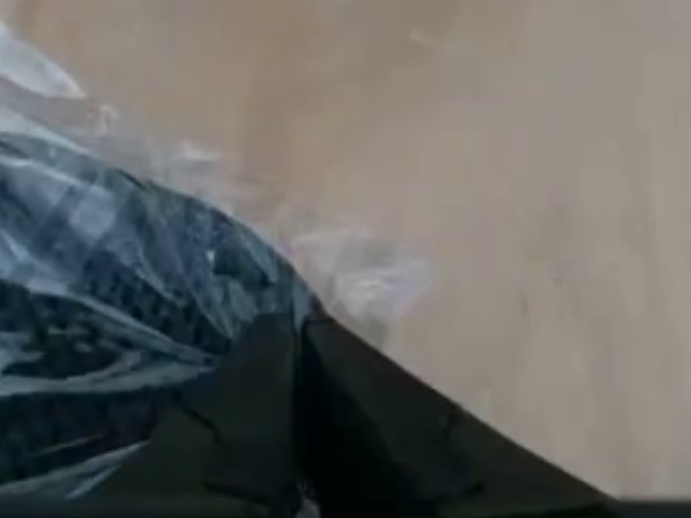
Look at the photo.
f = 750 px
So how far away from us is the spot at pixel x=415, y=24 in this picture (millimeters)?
145 millimeters

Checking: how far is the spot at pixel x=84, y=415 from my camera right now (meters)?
0.105 meters

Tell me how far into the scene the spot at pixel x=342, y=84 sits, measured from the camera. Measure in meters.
0.137 meters

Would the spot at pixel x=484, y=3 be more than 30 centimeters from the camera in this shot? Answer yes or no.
no

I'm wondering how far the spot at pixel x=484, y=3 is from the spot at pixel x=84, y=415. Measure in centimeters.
10.6 centimeters

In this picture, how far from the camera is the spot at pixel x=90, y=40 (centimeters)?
13.2 centimeters

